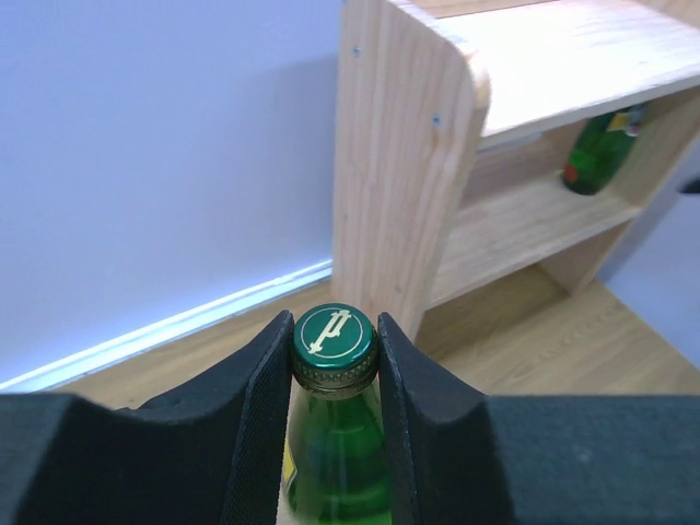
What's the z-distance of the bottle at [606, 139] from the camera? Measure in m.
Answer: 0.546
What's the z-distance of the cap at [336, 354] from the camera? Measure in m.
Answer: 0.114
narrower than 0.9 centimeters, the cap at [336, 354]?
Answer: Nope
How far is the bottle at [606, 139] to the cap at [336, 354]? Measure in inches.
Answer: 22.7
